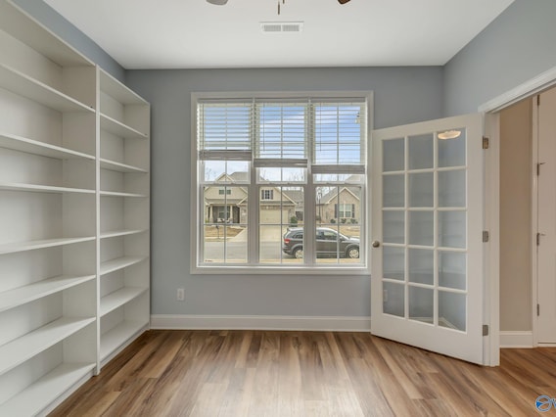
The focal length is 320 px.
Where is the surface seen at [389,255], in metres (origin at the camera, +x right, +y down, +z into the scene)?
(1.08, 0.46, 3.06)

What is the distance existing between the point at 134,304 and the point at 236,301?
1.05 metres

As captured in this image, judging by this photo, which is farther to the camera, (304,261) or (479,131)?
(304,261)

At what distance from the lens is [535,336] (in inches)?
111

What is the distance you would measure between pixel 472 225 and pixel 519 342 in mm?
1248

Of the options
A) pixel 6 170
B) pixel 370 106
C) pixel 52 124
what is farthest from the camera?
pixel 370 106

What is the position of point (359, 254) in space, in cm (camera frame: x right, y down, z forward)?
(87, 49, 335)

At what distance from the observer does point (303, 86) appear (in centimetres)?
330

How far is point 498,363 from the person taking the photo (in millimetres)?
2540

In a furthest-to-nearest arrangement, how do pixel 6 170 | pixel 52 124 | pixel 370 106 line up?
pixel 370 106
pixel 52 124
pixel 6 170

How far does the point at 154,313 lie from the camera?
3368mm

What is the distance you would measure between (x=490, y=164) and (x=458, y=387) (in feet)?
5.62

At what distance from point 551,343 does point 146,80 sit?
468 centimetres

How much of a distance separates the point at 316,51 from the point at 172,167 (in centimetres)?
185

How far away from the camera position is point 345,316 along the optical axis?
328 centimetres

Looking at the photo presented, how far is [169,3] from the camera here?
2.30 m

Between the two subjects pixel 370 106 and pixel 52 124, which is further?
pixel 370 106

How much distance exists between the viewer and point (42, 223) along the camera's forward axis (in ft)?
7.37

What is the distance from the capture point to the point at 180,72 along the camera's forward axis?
3355mm

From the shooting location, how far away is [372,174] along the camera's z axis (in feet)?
10.3

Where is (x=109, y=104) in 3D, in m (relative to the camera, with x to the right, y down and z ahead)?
(-1.58, -0.97, 2.97)

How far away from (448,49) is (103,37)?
311cm

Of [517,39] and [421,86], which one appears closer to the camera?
[517,39]
